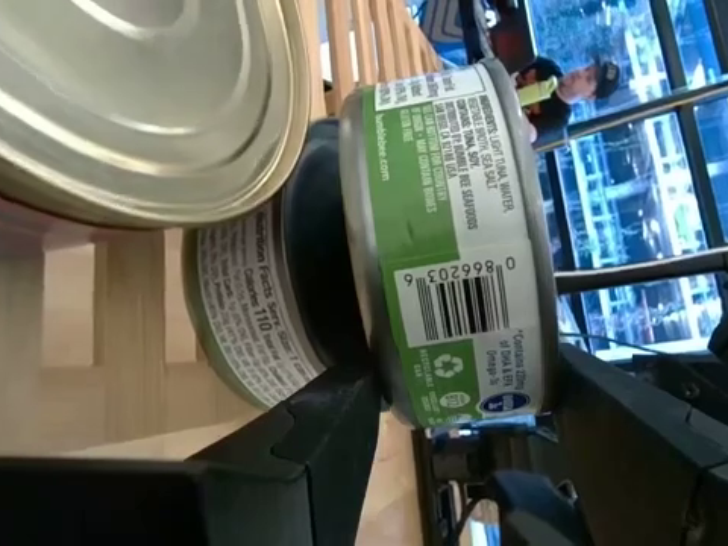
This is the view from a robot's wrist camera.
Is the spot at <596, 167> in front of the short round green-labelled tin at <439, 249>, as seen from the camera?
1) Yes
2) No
2) No
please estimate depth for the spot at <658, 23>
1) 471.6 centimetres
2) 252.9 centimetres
2) 252.9 centimetres
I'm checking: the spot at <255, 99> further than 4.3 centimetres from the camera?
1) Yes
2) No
1) Yes
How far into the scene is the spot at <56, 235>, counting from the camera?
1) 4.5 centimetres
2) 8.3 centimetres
2) 8.3 centimetres
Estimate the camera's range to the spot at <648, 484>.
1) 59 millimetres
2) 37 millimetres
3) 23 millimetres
1) 59 millimetres
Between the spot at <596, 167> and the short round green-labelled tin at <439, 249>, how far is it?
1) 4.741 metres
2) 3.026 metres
2) 3.026 metres
